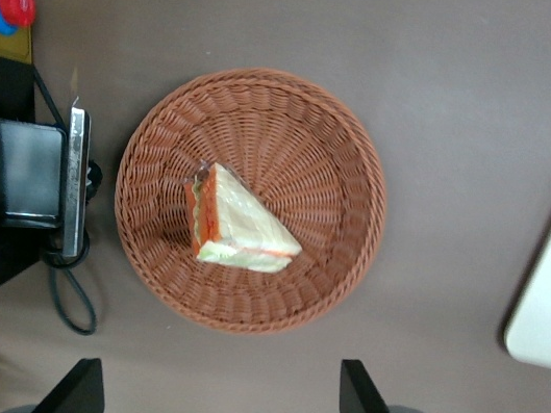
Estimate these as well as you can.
Quick one: is the round reddish-brown basket at <252, 313> under 72 centimetres wide?

yes

Distance of the sandwich at <236, 225> from the lens?

39.1 centimetres

